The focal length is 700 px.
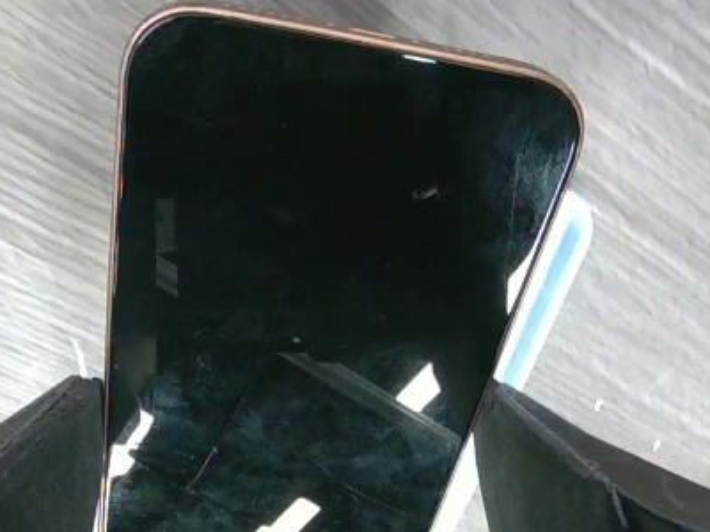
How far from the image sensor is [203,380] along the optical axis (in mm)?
131

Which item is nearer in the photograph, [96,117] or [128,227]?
[128,227]

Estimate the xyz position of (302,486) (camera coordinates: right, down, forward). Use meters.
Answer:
(-0.011, 0.047, 0.145)

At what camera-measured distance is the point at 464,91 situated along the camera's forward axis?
0.115m

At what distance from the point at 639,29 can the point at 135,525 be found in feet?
0.545

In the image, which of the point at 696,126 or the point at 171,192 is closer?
the point at 171,192

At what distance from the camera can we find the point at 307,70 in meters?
0.109

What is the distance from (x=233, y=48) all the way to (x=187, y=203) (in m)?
0.026

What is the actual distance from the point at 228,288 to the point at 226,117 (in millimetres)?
30

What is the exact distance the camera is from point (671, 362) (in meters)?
0.234

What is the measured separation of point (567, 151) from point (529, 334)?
0.352ft

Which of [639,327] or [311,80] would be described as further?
[639,327]

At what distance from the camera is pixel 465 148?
118mm

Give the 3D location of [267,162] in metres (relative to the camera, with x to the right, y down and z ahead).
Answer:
(-0.014, -0.017, 0.114)

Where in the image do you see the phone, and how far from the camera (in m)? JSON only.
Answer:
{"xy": [332, 330], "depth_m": 0.130}

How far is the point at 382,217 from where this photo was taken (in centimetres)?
12.1

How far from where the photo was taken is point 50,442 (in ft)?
0.352

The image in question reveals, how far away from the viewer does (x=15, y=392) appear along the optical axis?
0.201m
